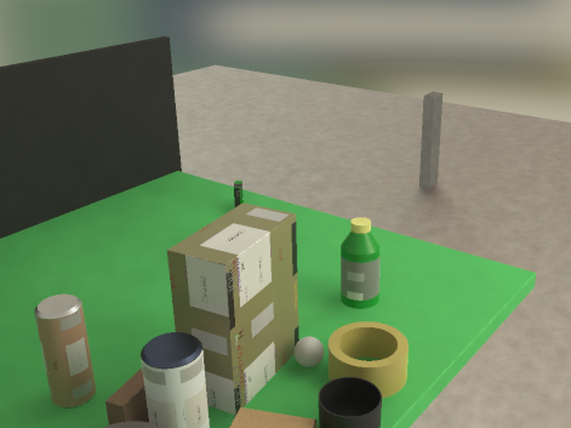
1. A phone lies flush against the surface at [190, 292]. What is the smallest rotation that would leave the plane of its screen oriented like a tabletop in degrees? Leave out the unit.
90
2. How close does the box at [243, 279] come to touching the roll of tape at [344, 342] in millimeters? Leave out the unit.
56
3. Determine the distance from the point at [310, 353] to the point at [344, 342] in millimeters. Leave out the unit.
48
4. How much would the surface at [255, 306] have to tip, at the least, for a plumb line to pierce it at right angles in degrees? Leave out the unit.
90
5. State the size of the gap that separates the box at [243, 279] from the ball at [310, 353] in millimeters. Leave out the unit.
9
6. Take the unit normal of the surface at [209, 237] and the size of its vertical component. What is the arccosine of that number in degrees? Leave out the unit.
0
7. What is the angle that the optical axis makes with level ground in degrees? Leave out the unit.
24
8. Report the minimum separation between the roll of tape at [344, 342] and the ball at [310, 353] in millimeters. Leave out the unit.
9
